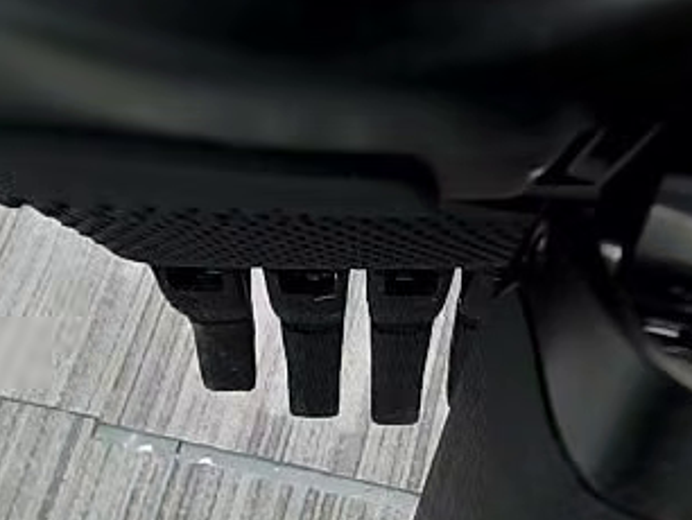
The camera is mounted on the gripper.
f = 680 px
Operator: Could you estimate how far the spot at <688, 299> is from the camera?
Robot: around 2.3in
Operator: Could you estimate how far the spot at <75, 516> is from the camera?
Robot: around 18.9in
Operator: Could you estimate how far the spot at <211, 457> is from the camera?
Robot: around 19.7in
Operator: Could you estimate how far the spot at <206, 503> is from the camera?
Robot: around 19.0in
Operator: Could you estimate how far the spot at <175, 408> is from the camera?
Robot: around 20.5in
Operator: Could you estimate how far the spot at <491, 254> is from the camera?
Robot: around 3.3in
